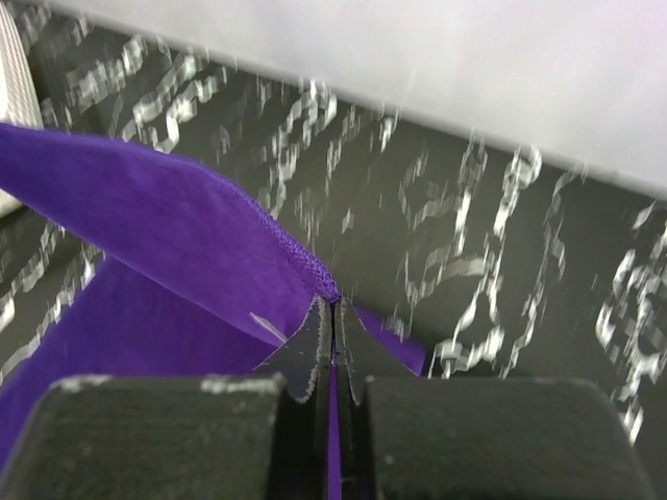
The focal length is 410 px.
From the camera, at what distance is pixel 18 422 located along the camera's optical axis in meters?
0.33

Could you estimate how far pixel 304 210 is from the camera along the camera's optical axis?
1.242 feet

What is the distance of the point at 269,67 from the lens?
442 millimetres

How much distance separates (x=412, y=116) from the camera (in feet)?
1.33

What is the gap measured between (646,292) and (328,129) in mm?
312

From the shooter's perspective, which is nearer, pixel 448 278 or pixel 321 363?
pixel 321 363

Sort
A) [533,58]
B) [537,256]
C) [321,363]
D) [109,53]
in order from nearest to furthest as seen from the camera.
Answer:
[321,363]
[533,58]
[537,256]
[109,53]

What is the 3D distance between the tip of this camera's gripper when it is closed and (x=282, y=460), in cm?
10.6

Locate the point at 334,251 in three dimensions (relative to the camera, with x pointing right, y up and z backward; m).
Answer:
(-0.003, 0.003, -0.361)

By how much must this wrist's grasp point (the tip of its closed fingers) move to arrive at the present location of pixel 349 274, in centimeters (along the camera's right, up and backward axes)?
(1.2, 0.2, -20.3)

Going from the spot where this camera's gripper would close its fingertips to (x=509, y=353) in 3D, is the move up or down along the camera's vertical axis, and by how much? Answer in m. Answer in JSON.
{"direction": "down", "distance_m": 0.058}

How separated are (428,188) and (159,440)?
1.201 ft

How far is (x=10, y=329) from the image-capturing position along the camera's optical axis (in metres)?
0.36

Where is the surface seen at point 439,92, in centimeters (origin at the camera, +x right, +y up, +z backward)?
(9.2, 14.7, -36.7)

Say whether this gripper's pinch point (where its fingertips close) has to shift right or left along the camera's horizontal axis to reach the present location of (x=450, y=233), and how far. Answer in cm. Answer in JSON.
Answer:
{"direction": "right", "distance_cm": 10.1}

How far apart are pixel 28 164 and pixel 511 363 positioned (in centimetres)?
35.3

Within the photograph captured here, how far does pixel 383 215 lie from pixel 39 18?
1.693 ft

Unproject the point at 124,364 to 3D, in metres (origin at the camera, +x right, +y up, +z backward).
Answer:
(-0.179, -0.092, -0.340)

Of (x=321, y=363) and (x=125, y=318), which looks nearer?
(x=321, y=363)

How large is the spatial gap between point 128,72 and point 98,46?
0.213 ft

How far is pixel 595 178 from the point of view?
364mm

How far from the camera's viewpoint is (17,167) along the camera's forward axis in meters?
0.24

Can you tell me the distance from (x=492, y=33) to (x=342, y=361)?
0.974 feet

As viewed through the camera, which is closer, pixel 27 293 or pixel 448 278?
pixel 448 278

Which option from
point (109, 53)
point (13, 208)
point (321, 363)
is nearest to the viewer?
point (321, 363)

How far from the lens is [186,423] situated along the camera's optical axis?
3.2 cm

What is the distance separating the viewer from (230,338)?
337 mm
